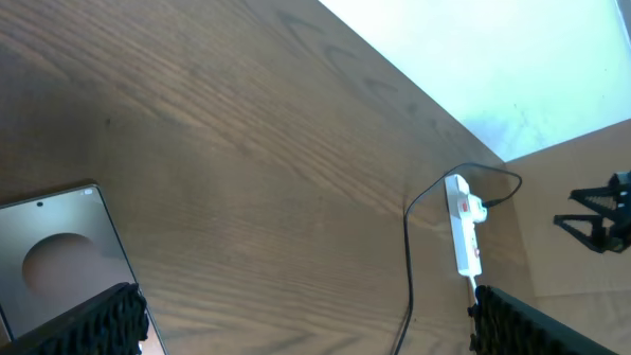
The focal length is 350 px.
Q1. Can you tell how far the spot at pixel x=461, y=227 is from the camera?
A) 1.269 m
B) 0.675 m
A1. B) 0.675 m

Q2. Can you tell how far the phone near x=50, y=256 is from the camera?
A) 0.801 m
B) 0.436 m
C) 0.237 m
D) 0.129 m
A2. C) 0.237 m

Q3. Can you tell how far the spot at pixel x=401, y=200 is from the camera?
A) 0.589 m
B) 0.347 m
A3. A) 0.589 m

